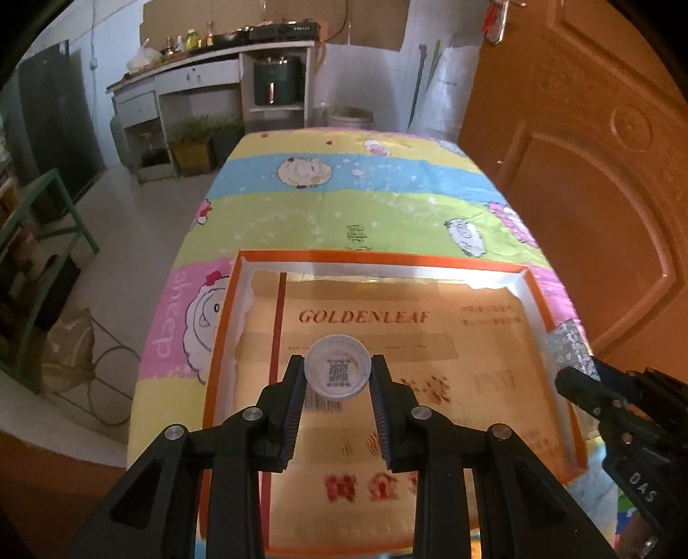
What's the camera's distance to the table located at (344, 189)? Report lengths in cm.
Answer: 34.8 cm
The spot at (353, 66) — depth? Report lengths in cm.
Answer: 122.0 cm
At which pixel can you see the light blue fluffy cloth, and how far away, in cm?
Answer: light blue fluffy cloth not found
What's the range from the camera to the spot at (152, 254)? Report lengths in cm.
Answer: 97.0 cm
Is the white bottle cap in excess of 7 cm from the lens?
Answer: yes
Estimate the camera's range to the orange-rimmed shallow box located at (387, 260). Report lengths in cm.
Answer: 23.6 cm
